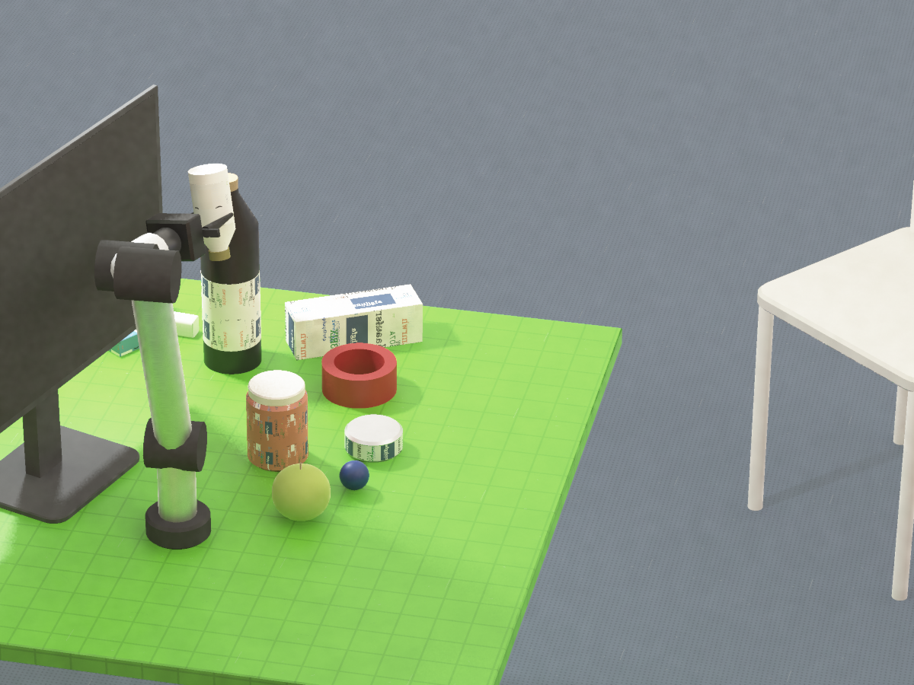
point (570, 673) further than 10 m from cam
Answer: nope
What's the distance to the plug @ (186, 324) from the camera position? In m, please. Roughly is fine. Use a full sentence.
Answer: By my estimate, the plug @ (186, 324) is 5.5 m from the camera.
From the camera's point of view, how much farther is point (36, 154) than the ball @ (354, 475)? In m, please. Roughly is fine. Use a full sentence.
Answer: The camera's distance to point (36, 154) is greater than its distance to the ball @ (354, 475) by 2.8 m.
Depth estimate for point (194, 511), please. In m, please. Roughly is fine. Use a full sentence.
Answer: Seen from the camera, point (194, 511) lies at a depth of 5.0 m.
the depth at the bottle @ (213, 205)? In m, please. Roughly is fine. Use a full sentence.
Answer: Along the camera's viewing axis, the bottle @ (213, 205) is 5.1 m out.
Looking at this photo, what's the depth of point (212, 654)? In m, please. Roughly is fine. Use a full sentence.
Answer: In camera coordinates, point (212, 654) has a depth of 4.8 m.
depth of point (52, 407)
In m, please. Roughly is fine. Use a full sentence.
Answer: Point (52, 407) appears at a camera distance of 5.1 m.
